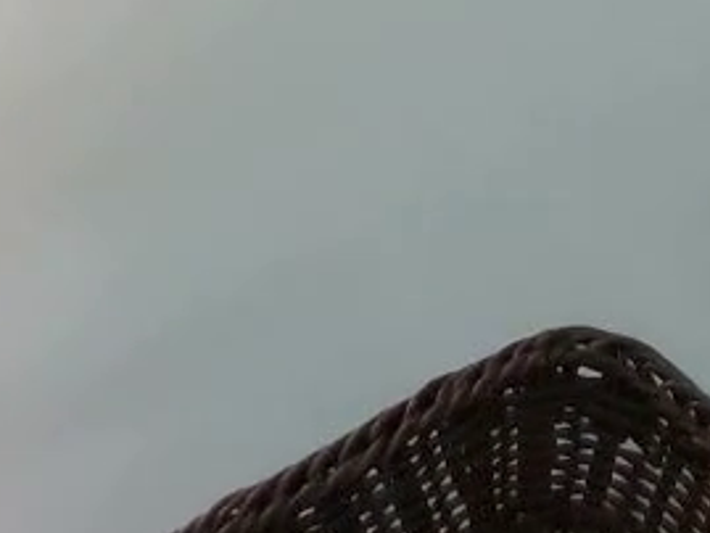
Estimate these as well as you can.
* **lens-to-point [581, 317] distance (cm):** 59.4
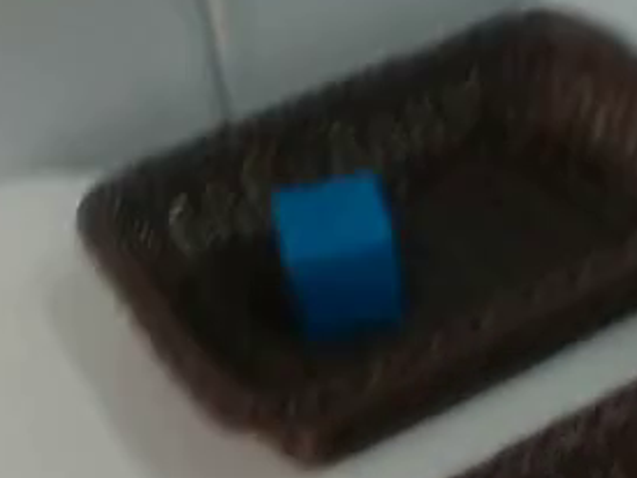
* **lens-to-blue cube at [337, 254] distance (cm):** 61.9
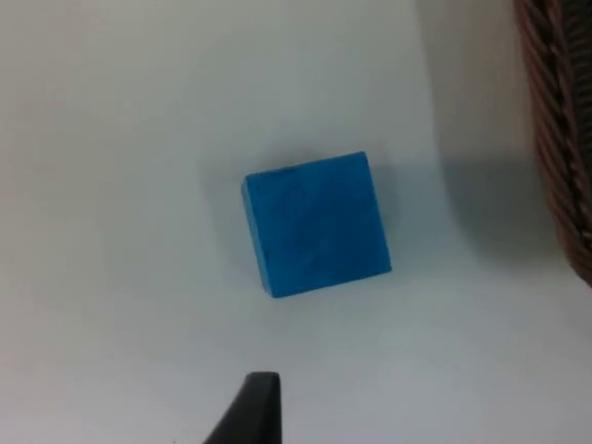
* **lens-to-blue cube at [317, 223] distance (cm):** 23.9
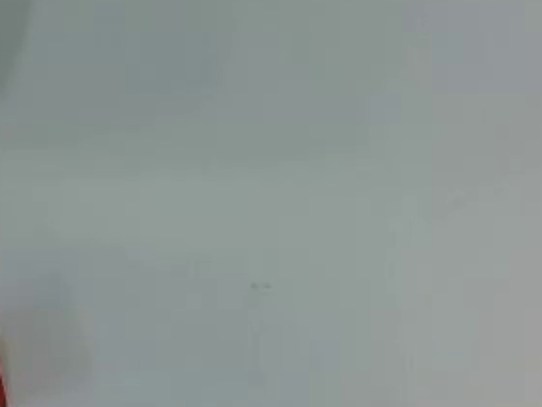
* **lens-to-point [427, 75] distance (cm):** 57.7
